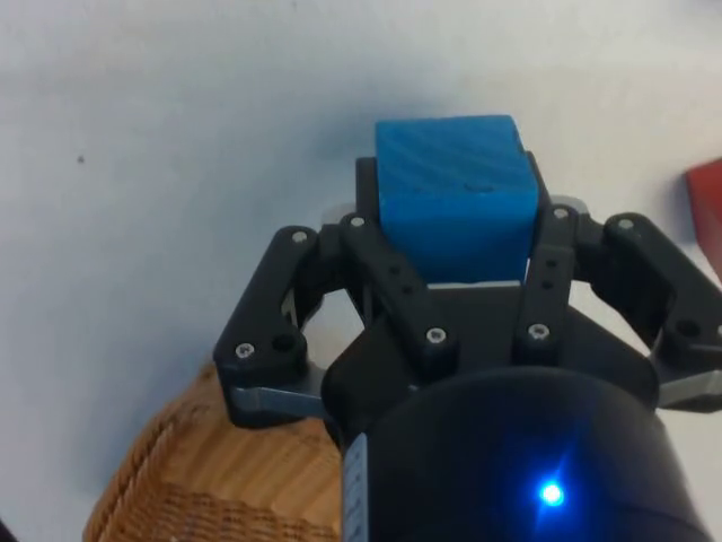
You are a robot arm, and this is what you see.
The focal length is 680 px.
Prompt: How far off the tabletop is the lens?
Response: 27.3 cm

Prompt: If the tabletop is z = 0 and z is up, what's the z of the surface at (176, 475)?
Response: 1.5 cm

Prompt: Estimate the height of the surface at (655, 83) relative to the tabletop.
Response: 0.0 cm

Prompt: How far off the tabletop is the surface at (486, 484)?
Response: 21.7 cm

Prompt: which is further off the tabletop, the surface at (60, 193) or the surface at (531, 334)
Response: the surface at (531, 334)

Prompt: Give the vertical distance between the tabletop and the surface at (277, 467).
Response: 1.5 cm

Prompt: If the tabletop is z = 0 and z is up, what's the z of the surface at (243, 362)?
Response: 17.6 cm

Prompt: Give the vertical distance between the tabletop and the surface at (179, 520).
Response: 3.3 cm

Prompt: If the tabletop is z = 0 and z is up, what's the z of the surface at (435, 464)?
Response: 21.2 cm

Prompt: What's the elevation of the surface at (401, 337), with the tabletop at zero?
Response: 17.5 cm

